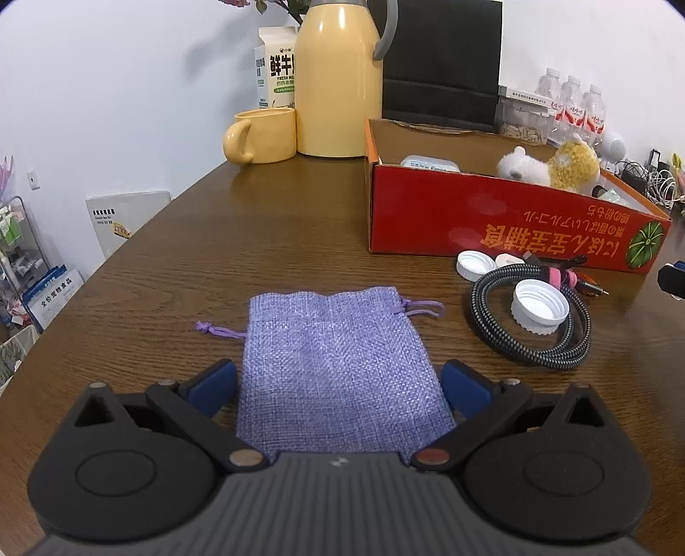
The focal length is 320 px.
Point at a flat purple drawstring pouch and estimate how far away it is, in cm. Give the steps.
Location: (338, 364)
Opposite edges: (241, 371), (435, 372)
Size in pixels = sqrt((435 - 241)^2 + (372 - 371)^2) = 194 px
Real size: about 9.4 cm
Distance from the camera = focal length * real size / size in pixels = 320 * 9.4 / 194 = 15.5 cm
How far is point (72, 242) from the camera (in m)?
0.989
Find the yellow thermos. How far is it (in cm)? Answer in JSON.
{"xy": [338, 81], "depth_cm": 38.8}
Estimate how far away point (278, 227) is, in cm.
28.5
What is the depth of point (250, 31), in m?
0.536
